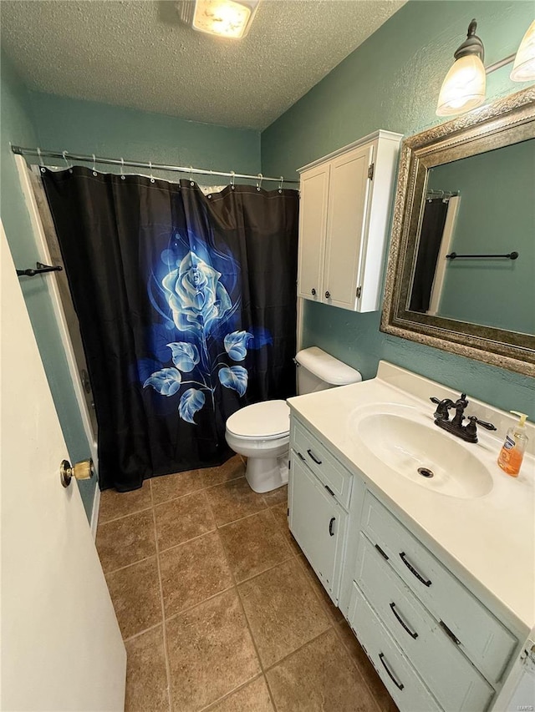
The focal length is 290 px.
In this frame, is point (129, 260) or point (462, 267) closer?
point (462, 267)

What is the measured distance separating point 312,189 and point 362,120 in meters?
0.36

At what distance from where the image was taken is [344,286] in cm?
141

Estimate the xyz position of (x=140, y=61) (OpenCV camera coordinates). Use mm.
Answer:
(-620, -1435, 1402)

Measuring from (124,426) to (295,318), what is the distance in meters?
1.34

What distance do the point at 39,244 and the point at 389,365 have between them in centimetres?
186

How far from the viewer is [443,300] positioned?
1124 millimetres

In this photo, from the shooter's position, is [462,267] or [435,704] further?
[462,267]

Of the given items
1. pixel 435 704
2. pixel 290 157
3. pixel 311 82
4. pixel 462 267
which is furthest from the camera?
pixel 290 157

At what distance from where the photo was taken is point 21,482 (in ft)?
1.69

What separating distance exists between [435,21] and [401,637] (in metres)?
2.02

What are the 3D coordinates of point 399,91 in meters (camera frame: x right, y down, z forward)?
(0.54, -1.08, 1.17)

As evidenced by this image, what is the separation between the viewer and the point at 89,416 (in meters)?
1.88

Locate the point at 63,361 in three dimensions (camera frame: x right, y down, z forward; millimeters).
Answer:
(-1110, 32, 1572)

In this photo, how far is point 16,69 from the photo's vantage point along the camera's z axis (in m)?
1.44

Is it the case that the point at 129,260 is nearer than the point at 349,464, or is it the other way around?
the point at 349,464

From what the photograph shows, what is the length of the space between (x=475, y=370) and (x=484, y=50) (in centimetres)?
102

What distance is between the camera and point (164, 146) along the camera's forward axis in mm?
1980

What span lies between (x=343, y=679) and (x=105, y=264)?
6.81 ft

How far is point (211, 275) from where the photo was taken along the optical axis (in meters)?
1.77

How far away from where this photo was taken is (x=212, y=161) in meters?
2.14

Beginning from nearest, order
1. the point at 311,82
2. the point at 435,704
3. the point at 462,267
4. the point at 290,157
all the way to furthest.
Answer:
the point at 435,704 → the point at 462,267 → the point at 311,82 → the point at 290,157

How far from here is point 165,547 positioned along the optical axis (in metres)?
1.49
